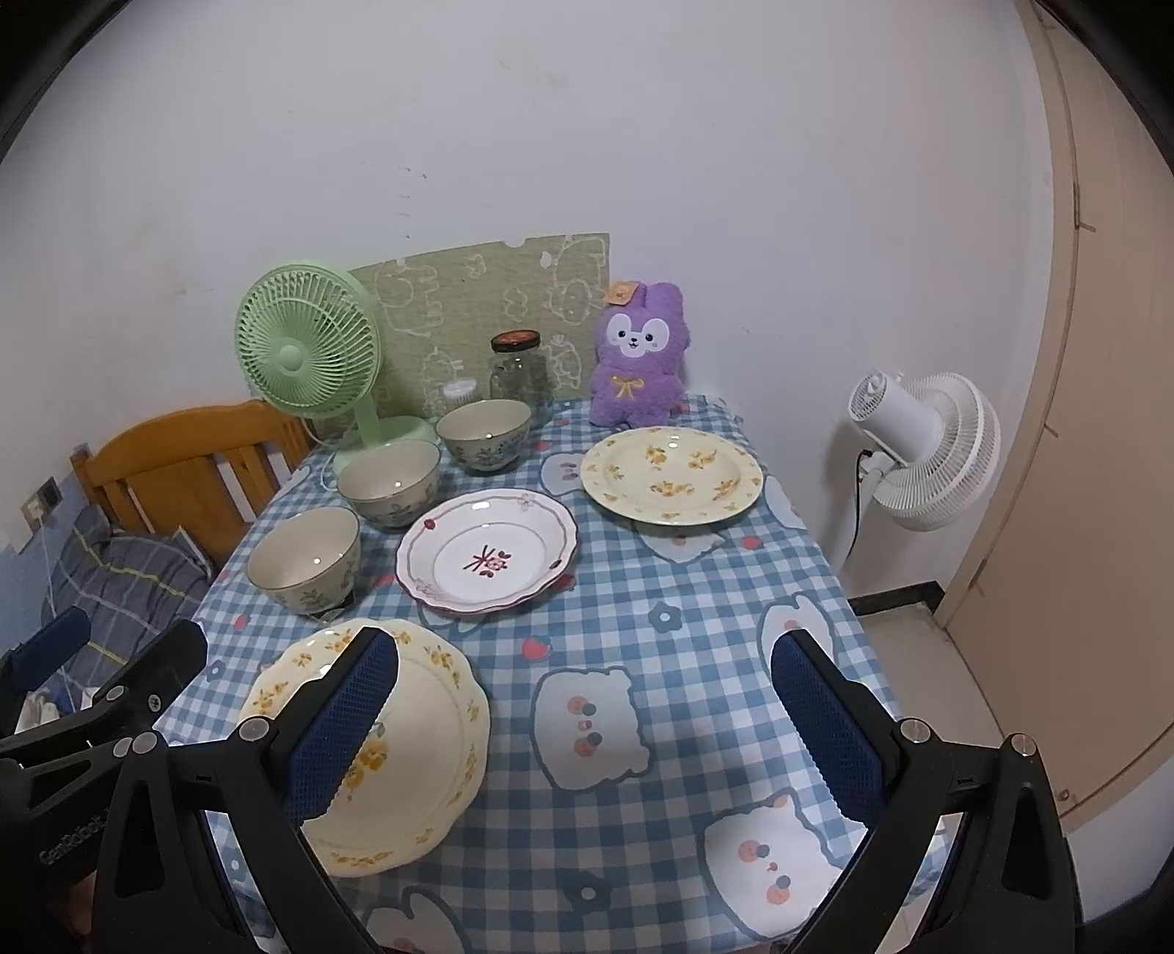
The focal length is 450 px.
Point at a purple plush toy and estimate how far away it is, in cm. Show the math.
Location: (642, 339)
Opposite edges: (597, 351), (681, 358)
Apparent size = √((681 - 597)² + (358 - 351)²) = 84 px
Actual size ≈ 11.9 cm
Distance = focal length × actual size / apparent size = 450 × 11.9 / 84 = 63.8 cm
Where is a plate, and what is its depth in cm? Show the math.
Location: (654, 475)
Opposite edges: (582, 464), (761, 488)
Apparent size = √((761 - 582)² + (488 - 464)²) = 181 px
Actual size ≈ 20.4 cm
Distance = focal length × actual size / apparent size = 450 × 20.4 / 181 = 50.7 cm
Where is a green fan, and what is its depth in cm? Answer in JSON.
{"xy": [307, 332], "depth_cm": 42.6}
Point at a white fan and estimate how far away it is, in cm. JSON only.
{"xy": [935, 428], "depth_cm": 56.5}
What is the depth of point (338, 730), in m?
0.074
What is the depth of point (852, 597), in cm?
112.9
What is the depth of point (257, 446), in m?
0.721
